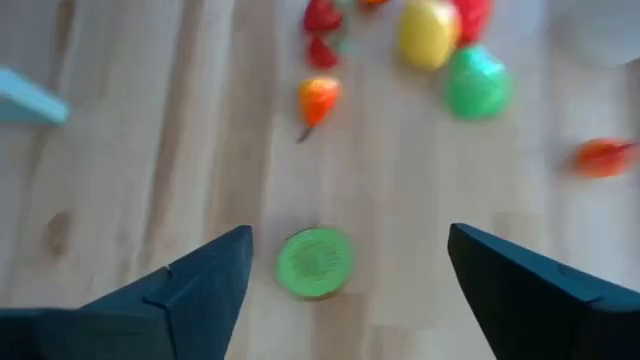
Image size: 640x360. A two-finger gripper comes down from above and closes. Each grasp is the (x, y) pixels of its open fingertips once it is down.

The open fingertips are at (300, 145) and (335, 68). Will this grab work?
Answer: Yes

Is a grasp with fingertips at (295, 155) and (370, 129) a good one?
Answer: No

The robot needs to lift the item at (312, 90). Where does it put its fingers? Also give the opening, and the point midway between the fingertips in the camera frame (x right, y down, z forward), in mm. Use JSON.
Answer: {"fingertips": [[284, 105], [348, 105]], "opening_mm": 50, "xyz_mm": [-7, -58, 255]}

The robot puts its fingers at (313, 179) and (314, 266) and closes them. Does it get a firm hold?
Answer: No

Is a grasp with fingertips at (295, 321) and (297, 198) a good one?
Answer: Yes

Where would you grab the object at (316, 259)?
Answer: [[270, 246], [359, 270]]

